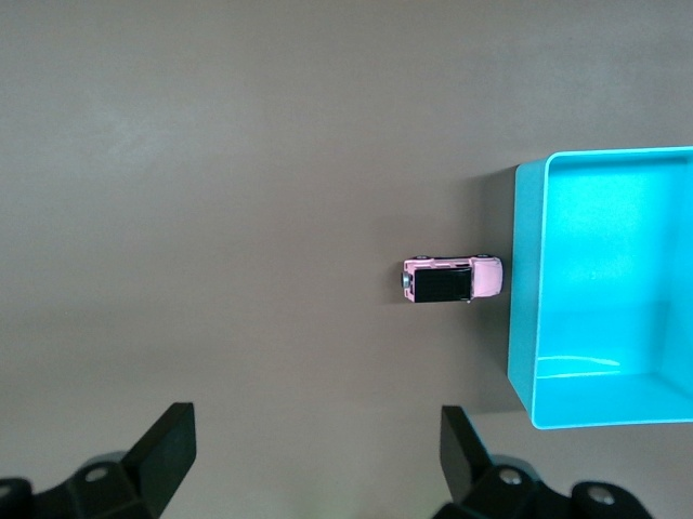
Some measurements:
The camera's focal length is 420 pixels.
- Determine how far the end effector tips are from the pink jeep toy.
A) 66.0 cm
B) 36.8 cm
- B)
